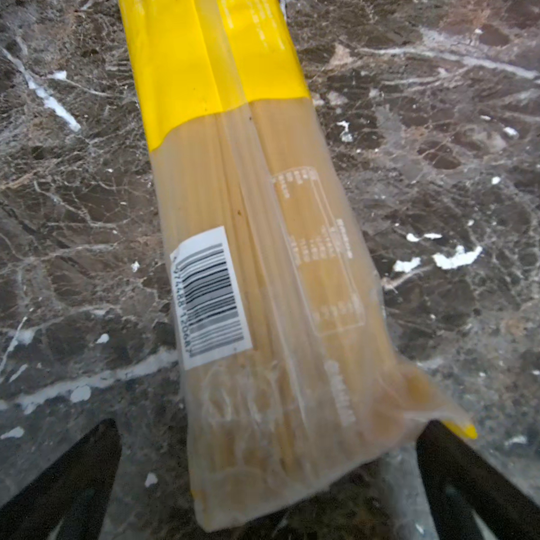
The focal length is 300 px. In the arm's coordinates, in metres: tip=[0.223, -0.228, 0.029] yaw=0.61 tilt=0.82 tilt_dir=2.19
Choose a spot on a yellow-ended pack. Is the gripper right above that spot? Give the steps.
Yellow-ended pack: pixel (305, 396)
Where the gripper would land: (262, 436)
Error right in the picture ≈ 0.012 m
Error up in the picture ≈ 0.011 m
Picture right, in the arm's axes = (cos(yaw), sin(yaw)) = (cos(0.61), sin(0.61)) = (0.820, 0.573)
Picture up, in the arm's axes = (-sin(yaw), cos(yaw)) = (-0.573, 0.820)
Move = error right × picture right + error up × picture up = 0.012 × (0.820, 0.573) + 0.011 × (-0.573, 0.820) = (0.004, 0.016) m
Target = tip + move = (0.223, -0.228) + (0.004, 0.016) = (0.227, -0.212) m
Distance to move = √(0.004² + 0.016²) = 0.016 m
Lined up (within 0.02 m)? 0.016 < 0.02, so yes
